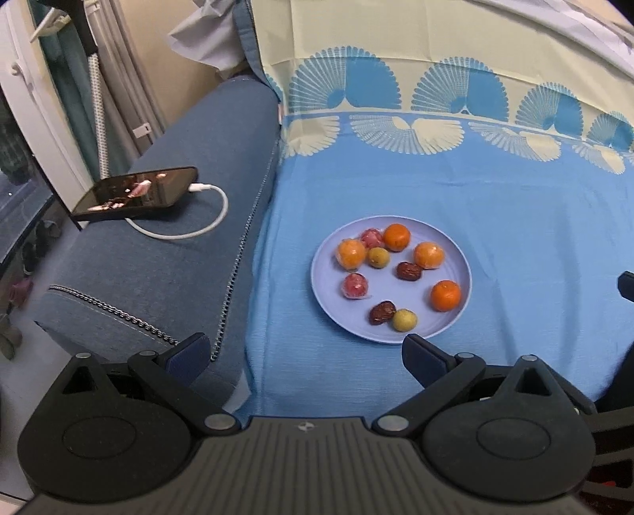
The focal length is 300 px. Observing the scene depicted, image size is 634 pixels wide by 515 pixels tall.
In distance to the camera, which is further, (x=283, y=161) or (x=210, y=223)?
(x=283, y=161)

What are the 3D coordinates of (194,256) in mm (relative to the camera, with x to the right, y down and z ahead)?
(-114, -8, 279)

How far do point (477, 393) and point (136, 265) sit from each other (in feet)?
0.884

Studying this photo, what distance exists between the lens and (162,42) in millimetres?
670

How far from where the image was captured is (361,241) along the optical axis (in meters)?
0.389

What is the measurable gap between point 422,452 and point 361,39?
0.725 m

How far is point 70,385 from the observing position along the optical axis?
0.064 meters

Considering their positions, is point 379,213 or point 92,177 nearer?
point 379,213

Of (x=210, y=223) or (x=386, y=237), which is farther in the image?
(x=386, y=237)

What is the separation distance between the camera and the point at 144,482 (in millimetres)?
36

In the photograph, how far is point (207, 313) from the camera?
0.920ft

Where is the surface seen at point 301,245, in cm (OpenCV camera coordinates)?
(-1.1, -2.7, 42.5)

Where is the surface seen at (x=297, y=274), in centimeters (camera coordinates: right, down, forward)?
(-1.5, 1.3, 38.7)

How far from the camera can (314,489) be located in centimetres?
4.0

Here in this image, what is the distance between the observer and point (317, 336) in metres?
0.327

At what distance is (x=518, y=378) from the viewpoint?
0.221ft

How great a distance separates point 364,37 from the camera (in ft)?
1.681

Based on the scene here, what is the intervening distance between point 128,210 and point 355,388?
0.300m

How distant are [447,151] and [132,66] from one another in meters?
0.964

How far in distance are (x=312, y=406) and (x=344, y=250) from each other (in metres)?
0.190

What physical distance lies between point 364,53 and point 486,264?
527mm

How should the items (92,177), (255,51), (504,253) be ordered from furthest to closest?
(92,177) → (255,51) → (504,253)

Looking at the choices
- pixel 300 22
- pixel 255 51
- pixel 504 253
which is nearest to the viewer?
pixel 504 253
